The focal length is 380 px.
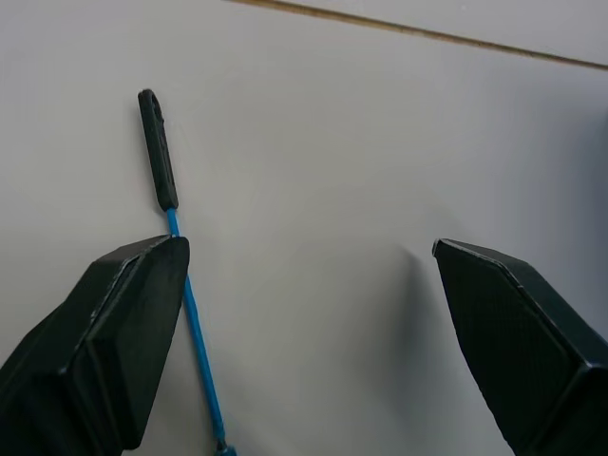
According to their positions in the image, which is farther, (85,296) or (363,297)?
(363,297)

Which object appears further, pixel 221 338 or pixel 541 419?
pixel 221 338

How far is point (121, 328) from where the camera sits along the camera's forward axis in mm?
60

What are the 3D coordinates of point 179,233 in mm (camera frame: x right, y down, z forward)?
(-34, 2, 103)

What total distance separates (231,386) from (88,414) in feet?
0.126

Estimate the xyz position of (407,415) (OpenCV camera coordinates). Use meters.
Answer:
(0.026, 0.047, 0.092)

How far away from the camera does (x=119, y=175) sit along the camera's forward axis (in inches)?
4.16

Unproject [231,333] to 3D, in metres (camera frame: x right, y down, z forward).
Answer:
(-0.018, 0.027, 0.094)

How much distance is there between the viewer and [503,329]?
0.069 metres

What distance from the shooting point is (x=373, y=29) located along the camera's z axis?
0.490ft

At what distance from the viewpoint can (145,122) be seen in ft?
0.349

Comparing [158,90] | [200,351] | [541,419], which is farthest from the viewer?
[158,90]

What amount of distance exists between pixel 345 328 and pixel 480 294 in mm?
36

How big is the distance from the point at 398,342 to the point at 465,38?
142 mm

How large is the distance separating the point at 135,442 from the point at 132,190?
0.211ft

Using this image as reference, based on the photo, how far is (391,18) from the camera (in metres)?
0.162

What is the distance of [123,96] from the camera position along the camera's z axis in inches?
4.51

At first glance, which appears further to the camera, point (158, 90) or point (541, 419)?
point (158, 90)

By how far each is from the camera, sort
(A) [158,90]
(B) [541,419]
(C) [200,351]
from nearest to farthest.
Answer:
(B) [541,419] → (C) [200,351] → (A) [158,90]

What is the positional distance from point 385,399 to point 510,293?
4.4 cm

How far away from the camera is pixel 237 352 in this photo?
93mm

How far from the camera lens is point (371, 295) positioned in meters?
0.105
